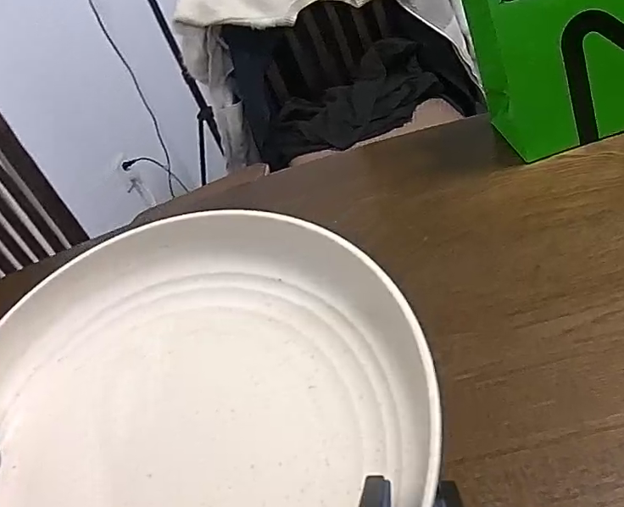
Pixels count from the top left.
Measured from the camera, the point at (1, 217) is 119 centimeters away.
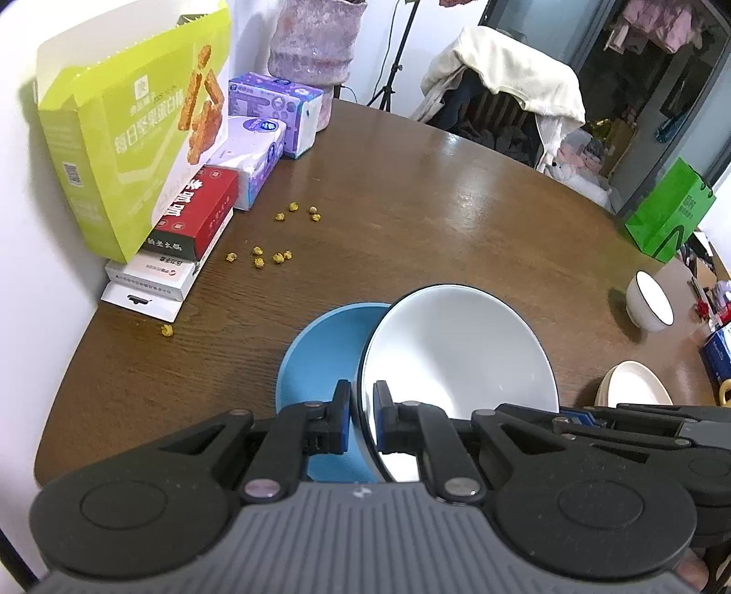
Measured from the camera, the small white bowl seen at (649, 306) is 42 centimeters away.
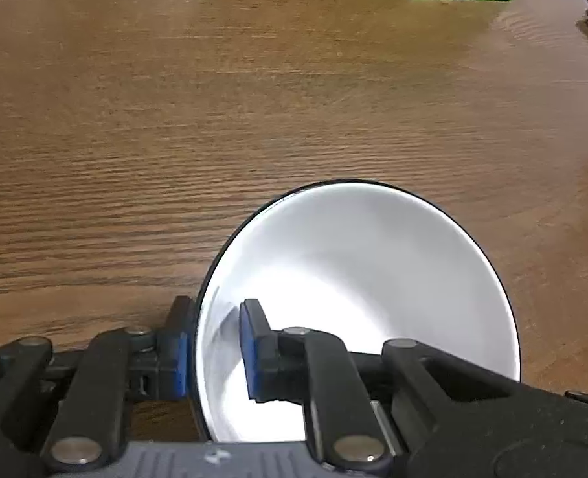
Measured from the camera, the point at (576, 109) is 40 centimeters away.
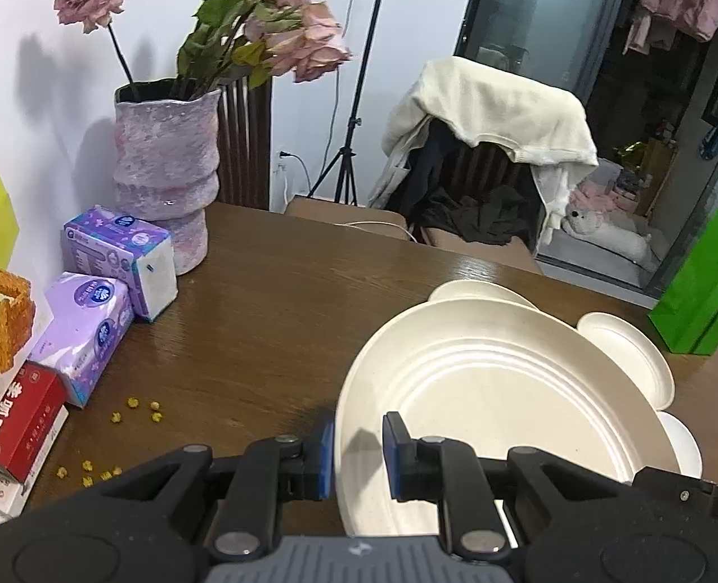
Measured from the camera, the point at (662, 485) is 15 centimeters away.
